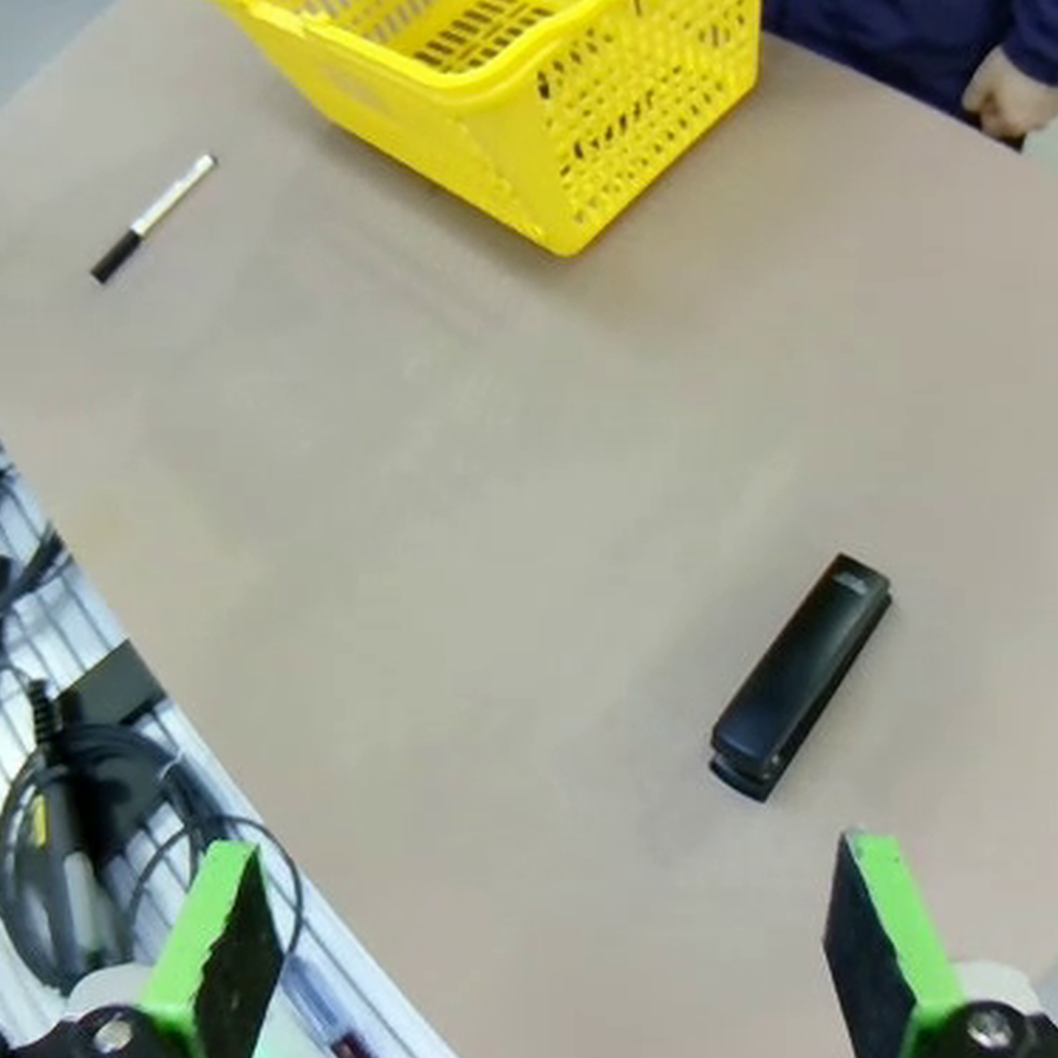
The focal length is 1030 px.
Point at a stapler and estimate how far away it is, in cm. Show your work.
Pixel: (799, 674)
Opposite edges: (728, 781), (870, 567)
Apparent size = √((870 - 728)² + (781 - 567)²) = 257 px
True size ≈ 11.7 cm
Distance from the camera = focal length × true size / apparent size = 1030 × 11.7 / 257 = 46.9 cm
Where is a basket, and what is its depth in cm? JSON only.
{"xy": [595, 38], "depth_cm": 48.1}
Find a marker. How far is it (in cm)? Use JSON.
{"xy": [157, 216], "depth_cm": 83.2}
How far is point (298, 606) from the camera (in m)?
0.64
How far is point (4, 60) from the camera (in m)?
2.63
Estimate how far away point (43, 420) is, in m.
0.81
